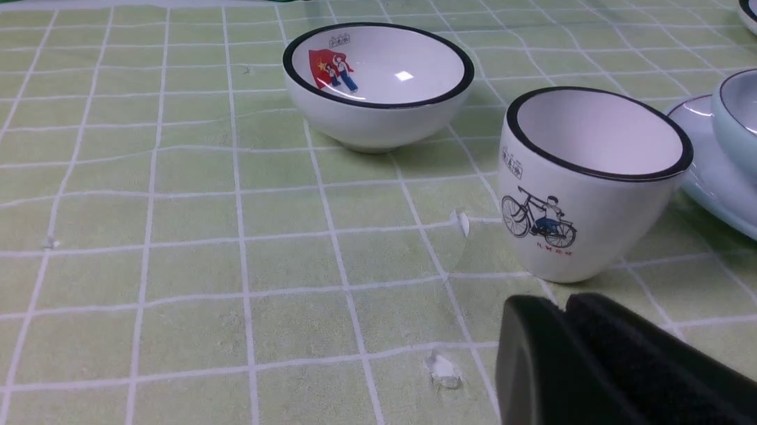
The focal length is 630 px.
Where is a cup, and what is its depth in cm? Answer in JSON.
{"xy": [594, 151], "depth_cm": 30.0}
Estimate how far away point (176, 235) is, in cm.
32.0
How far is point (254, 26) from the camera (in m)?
0.528
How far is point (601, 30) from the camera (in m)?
0.534
